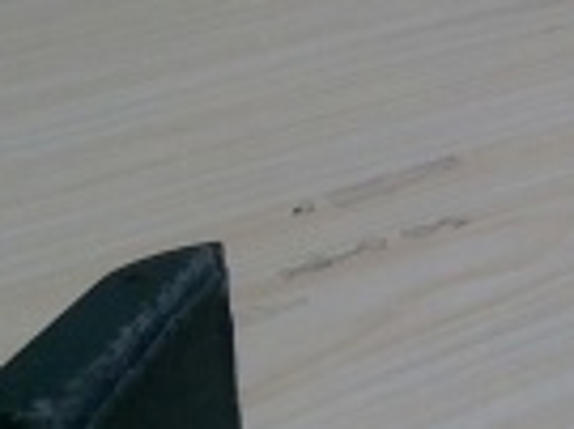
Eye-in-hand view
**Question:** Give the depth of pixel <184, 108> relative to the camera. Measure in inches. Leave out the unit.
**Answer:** 12.9

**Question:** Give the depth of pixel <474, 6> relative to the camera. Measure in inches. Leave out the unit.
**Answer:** 13.4

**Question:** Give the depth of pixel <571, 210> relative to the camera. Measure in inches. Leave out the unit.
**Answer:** 9.8

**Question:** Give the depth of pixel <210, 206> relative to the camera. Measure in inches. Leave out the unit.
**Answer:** 11.2

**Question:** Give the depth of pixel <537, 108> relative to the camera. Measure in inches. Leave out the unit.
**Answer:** 11.3

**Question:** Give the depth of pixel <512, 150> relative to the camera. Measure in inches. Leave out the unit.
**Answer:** 10.8

